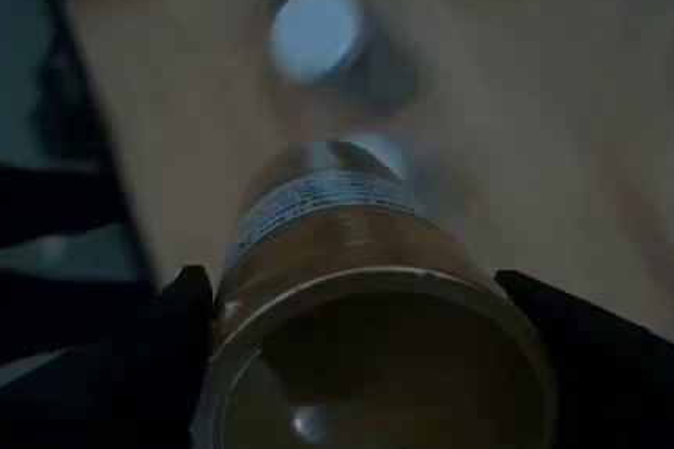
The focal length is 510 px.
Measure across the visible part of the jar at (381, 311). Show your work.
Actual size ≈ 4.7 cm
Edges: (218, 311), (520, 311)
Apparent size = 520 - 218 = 302 px
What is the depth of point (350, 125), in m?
0.356
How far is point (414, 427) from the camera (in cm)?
9.1
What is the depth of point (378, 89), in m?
0.323
